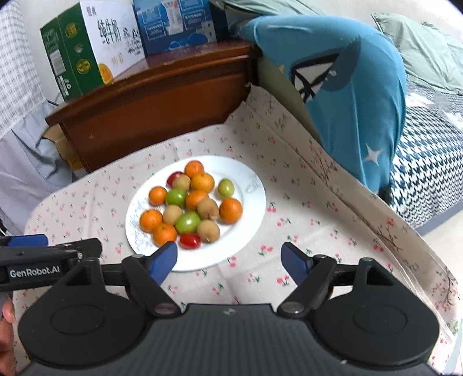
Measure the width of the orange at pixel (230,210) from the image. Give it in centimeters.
3
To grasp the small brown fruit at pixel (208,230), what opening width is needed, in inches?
1
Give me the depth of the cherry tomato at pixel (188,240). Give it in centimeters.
25
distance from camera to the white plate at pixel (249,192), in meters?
0.30
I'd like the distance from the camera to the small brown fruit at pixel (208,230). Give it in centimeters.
25
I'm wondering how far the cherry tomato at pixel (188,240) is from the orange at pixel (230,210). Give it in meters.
0.06
